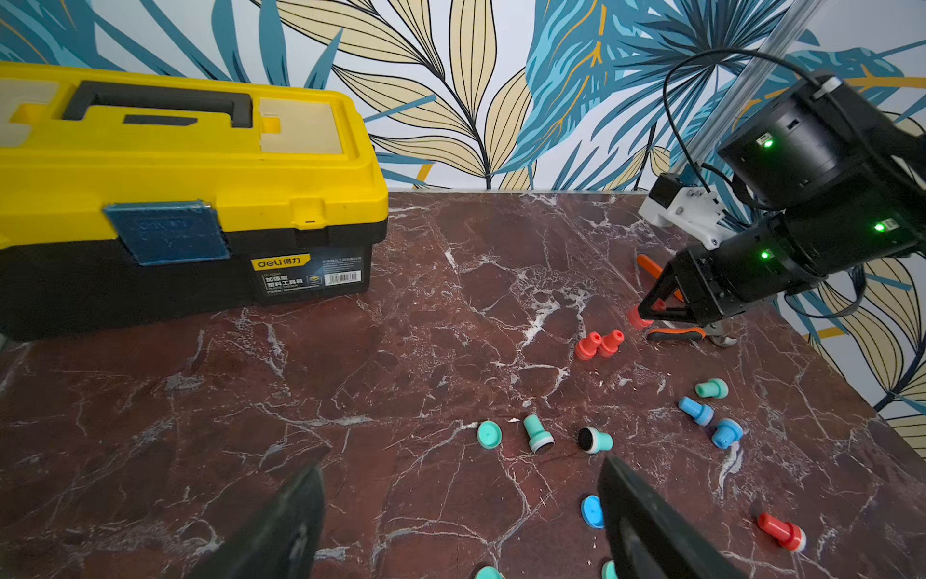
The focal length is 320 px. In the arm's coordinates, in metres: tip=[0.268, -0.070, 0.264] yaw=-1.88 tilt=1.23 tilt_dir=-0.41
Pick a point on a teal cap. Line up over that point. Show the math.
Teal cap: at (490, 433)
Where the gripper would land: (384, 561)
Error right in the picture ~ 0.098 m
Error up in the picture ~ 0.106 m
Picture right, in the arm's axes = (cos(yaw), sin(yaw)) = (cos(-1.88), sin(-1.88)) = (-0.304, -0.953)
Picture up, in the arm's axes = (-sin(yaw), cos(yaw)) = (0.953, -0.304)
Move = error right * picture right + error up * picture up = 0.098 * (-0.304, -0.953) + 0.106 * (0.953, -0.304) = (0.071, -0.126) m
New position = tip + move = (0.268, -0.070) + (0.071, -0.126) = (0.339, -0.196) m
Distance to move = sqrt(0.071**2 + (-0.126)**2) = 0.145 m
Lined up to begin with (within 0.02 m)? 0.145 >= 0.02, so no
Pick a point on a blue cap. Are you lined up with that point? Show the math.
Blue cap: at (590, 509)
Where the gripper would land: (384, 561)
Error right in the picture ~ 0.204 m
Error up in the picture ~ 0.041 m
Picture right, in the arm's axes = (cos(yaw), sin(yaw)) = (cos(-1.88), sin(-1.88)) = (-0.304, -0.953)
Picture up, in the arm's axes = (-sin(yaw), cos(yaw)) = (0.953, -0.304)
Move = error right * picture right + error up * picture up = 0.204 * (-0.304, -0.953) + 0.041 * (0.953, -0.304) = (-0.023, -0.207) m
New position = tip + move = (0.268, -0.070) + (-0.023, -0.207) = (0.245, -0.277) m
Distance to move = sqrt((-0.023)**2 + (-0.207)**2) = 0.208 m
Lined up (within 0.02 m)? 0.208 >= 0.02, so no
